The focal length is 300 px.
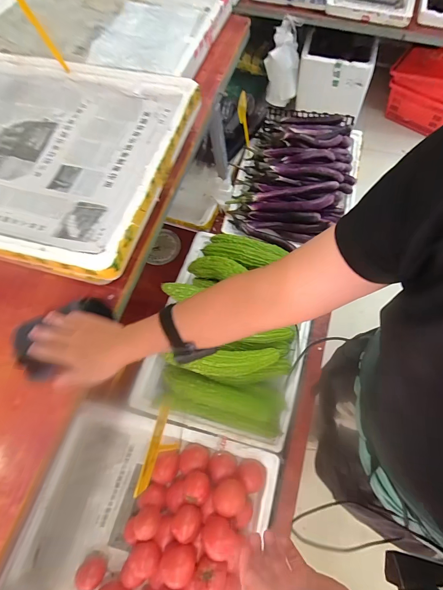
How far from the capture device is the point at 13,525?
1.529 feet

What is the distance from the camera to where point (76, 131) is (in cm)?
63.3

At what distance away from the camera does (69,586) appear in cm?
77.0

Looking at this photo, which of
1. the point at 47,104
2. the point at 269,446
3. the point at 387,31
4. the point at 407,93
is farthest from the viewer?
the point at 407,93

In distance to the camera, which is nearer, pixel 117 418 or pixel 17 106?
pixel 17 106

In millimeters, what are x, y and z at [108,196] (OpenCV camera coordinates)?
(-193, -176, 556)

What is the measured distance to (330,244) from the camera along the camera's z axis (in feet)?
1.008

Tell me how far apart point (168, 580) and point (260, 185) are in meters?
1.113

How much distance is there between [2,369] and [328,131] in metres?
1.206

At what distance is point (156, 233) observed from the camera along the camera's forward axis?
0.651m

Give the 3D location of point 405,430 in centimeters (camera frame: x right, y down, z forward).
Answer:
(19.7, 14.3, 29.6)

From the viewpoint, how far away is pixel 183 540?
0.692 m

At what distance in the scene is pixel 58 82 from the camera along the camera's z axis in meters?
0.690

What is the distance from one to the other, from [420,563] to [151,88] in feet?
2.948

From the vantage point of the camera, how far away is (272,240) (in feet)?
3.308

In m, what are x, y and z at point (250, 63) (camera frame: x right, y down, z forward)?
(0.213, -1.562, 1.964)

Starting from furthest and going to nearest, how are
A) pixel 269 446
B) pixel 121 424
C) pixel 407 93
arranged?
pixel 407 93 → pixel 121 424 → pixel 269 446

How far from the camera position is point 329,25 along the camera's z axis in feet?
5.142

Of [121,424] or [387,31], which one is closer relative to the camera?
[121,424]

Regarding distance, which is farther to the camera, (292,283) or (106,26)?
(106,26)

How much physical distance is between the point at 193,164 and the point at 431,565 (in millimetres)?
1249

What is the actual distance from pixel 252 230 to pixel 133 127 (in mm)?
506

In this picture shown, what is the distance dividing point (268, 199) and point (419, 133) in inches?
67.25
